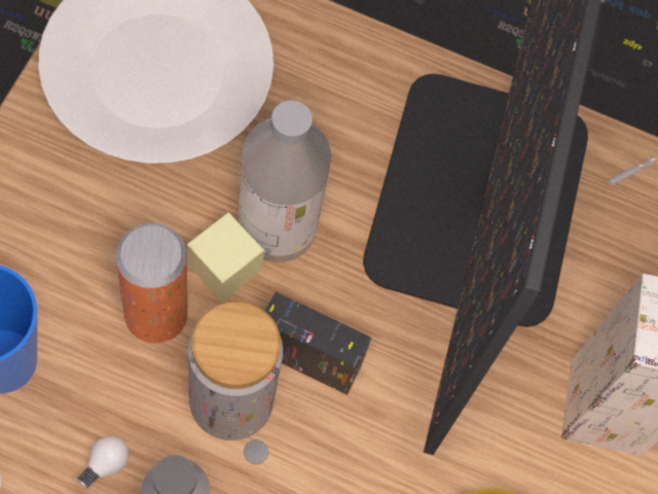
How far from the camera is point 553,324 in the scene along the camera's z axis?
114.0 cm

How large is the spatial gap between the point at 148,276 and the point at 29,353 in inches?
4.64

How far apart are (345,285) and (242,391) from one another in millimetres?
211

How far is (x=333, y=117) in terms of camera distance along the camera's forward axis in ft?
3.942

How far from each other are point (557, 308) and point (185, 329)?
322 millimetres

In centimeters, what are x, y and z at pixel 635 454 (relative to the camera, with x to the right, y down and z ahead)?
(25.5, 17.2, 109.8)

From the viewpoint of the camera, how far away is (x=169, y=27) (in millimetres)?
1219

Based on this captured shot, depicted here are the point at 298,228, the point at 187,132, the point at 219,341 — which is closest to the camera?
the point at 219,341

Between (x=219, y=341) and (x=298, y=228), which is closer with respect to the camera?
(x=219, y=341)

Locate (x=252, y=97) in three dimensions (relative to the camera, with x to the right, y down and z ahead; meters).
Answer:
(-0.069, -0.134, 1.181)

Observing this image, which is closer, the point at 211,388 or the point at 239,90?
the point at 211,388

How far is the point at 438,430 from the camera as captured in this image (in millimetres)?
923

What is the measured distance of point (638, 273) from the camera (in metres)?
1.167

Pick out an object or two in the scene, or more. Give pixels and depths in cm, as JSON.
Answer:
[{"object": "box", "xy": [318, 344], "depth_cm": 103.6}, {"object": "monitor", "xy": [514, 205], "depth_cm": 82.4}, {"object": "plate", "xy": [155, 74], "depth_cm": 119.8}]

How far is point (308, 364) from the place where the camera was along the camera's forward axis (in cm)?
107.5

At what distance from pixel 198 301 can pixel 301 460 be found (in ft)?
0.532

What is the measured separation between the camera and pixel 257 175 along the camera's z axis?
1.015m

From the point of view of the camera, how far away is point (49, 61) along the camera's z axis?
3.855ft
